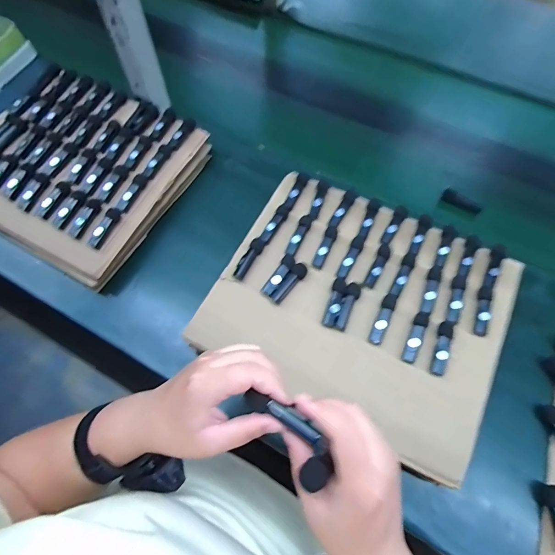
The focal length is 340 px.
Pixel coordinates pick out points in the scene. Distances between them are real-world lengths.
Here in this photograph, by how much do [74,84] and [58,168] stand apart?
0.616ft

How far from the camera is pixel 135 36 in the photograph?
51.5 centimetres

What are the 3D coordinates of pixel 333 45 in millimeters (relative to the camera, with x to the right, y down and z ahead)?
(150, -619, 913)

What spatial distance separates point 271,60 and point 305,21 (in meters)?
0.120

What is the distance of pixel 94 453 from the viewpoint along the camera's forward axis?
0.977 feet

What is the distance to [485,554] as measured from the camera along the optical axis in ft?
1.211

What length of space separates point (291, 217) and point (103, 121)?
36.4 centimetres

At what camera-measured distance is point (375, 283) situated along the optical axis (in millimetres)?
446

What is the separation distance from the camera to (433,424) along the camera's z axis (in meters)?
0.375

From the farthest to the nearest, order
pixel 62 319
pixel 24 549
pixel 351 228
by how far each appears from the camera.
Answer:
pixel 62 319, pixel 351 228, pixel 24 549

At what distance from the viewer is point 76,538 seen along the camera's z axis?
224 mm

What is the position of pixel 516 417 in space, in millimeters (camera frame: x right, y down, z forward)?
(291, 171, 417)

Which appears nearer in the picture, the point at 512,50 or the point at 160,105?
the point at 160,105

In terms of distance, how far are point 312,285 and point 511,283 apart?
257mm

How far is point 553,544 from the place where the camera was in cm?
36.7

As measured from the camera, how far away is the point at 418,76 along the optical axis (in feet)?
3.325

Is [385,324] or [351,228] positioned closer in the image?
[385,324]

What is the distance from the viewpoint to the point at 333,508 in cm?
23.5

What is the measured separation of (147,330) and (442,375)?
42.3 centimetres

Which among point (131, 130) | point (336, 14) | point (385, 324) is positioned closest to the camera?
point (385, 324)

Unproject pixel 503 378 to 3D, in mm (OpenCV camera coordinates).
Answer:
(288, 129, 437)

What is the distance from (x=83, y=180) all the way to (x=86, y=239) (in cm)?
10.5

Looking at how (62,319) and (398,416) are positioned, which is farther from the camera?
(62,319)
